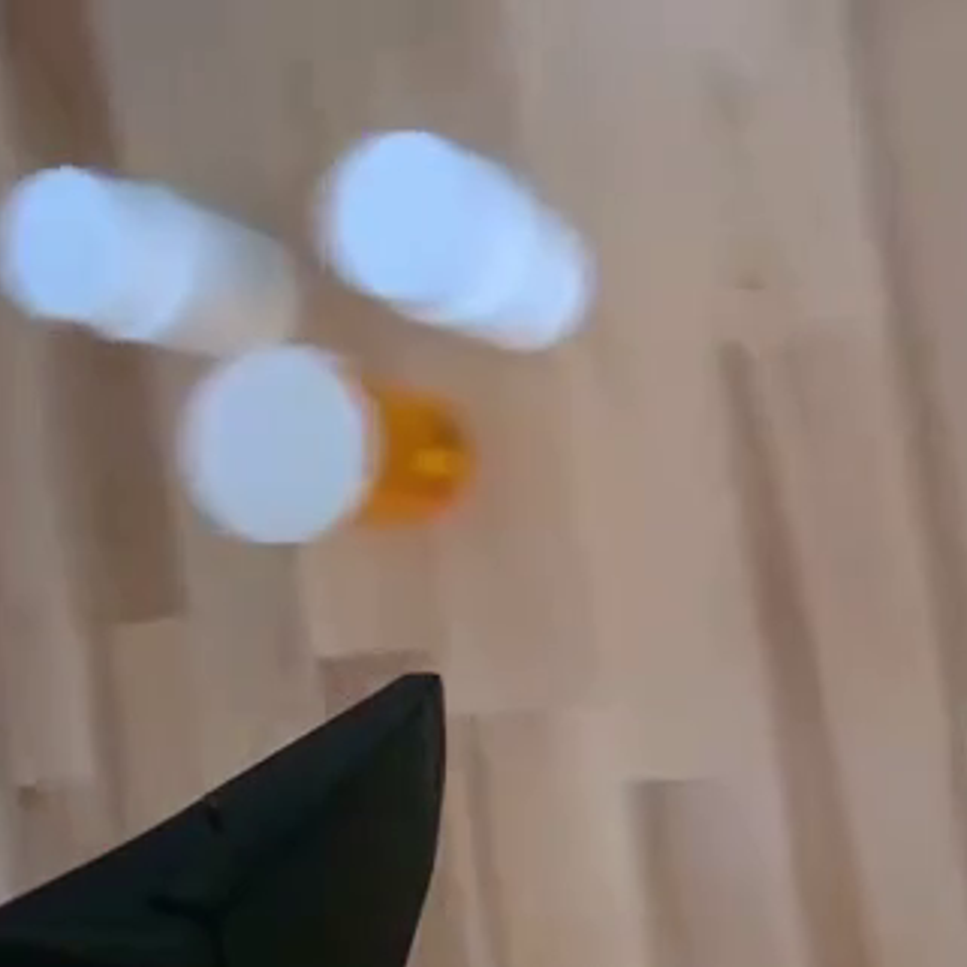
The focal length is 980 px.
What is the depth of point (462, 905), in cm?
28.5
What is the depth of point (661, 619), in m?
0.27
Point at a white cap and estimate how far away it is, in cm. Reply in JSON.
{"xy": [275, 432], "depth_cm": 21.9}
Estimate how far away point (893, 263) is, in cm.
24.6
